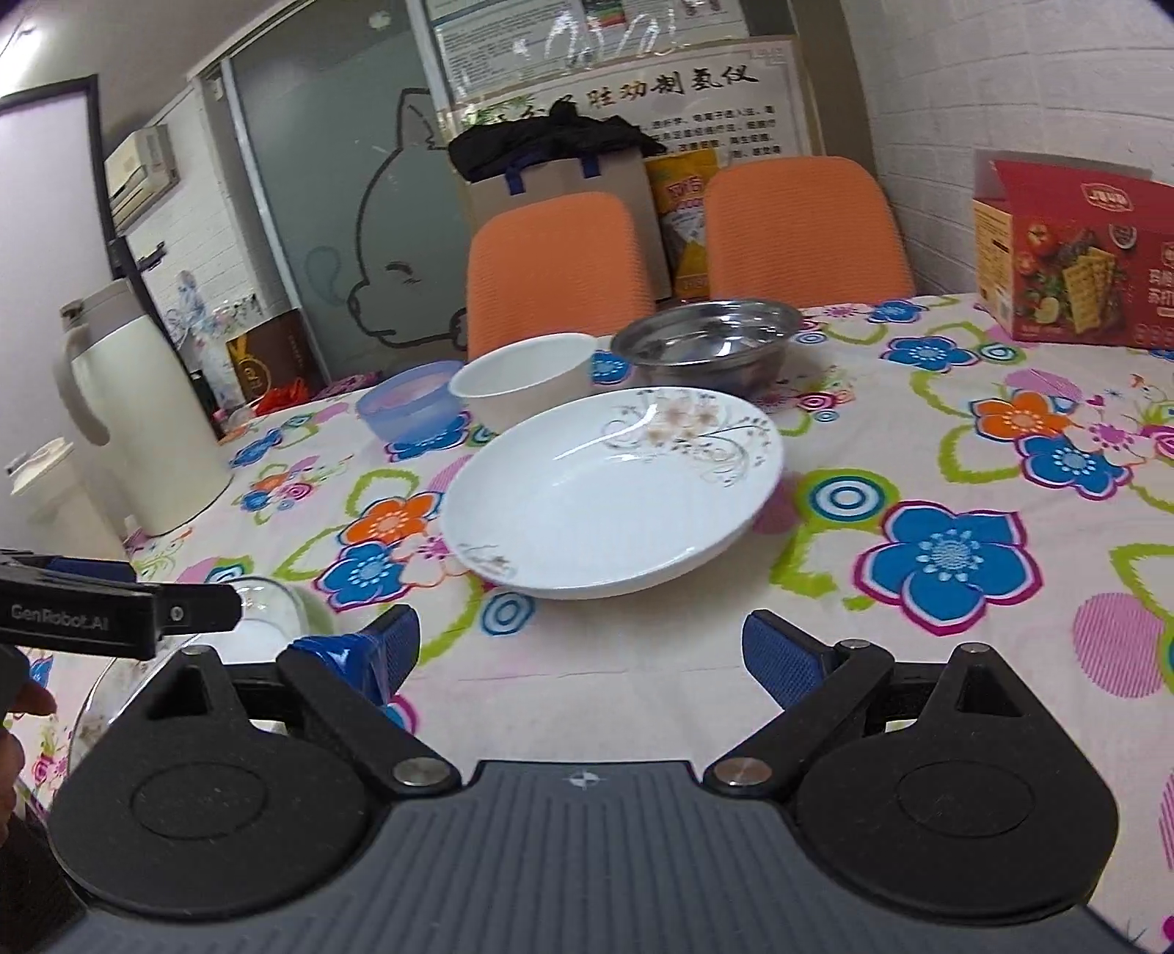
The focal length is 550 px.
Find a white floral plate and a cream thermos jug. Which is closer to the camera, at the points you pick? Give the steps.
White floral plate: at (613, 492), depth ~ 31.6 cm
Cream thermos jug: at (140, 412), depth ~ 39.9 cm
Depths: 31.6 < 39.9
Answer: white floral plate
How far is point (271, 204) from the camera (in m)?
1.459
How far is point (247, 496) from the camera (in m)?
0.461
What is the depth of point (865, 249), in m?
0.822
